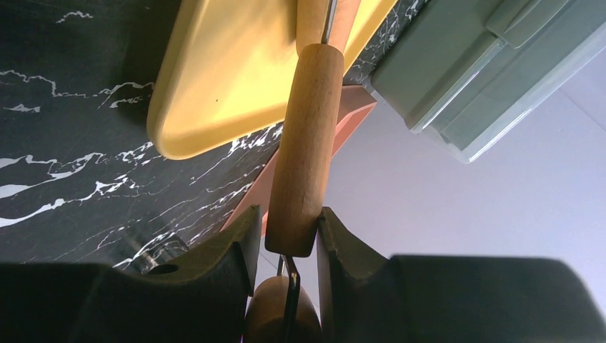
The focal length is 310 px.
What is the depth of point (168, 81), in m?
0.12
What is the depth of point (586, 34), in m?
0.39
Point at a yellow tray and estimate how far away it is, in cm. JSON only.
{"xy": [219, 96], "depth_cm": 17.2}
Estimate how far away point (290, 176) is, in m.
0.13
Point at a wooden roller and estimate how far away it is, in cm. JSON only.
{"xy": [308, 36], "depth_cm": 15.6}
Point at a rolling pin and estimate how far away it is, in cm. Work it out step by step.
Position in the image: (310, 121)
Edge pixels: (283, 122), (334, 132)
Apparent size = √((334 − 283)² + (132 − 122)²) = 52 px
Real size ≈ 2.3 cm
Depth = focal length × real size / apparent size = 310 × 2.3 / 52 = 13.7 cm
